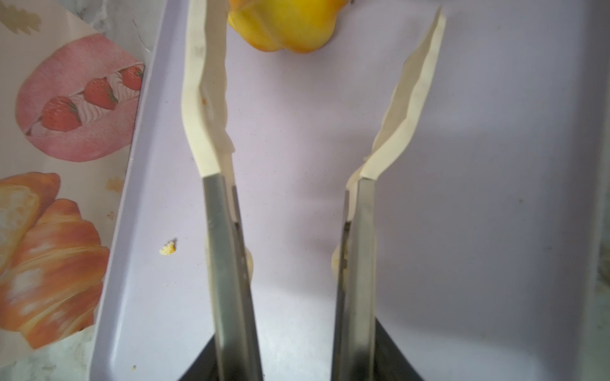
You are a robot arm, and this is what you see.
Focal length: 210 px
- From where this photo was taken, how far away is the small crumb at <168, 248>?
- 15.8 centimeters
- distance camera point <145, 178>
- 17.1 centimeters
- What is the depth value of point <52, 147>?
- 13.4 centimeters
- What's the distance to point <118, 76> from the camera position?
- 16.8 centimeters
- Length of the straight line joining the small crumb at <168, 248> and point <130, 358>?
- 8.7 centimeters
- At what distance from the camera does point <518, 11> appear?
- 11.5 centimeters
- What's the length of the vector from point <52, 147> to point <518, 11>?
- 28.2 centimeters
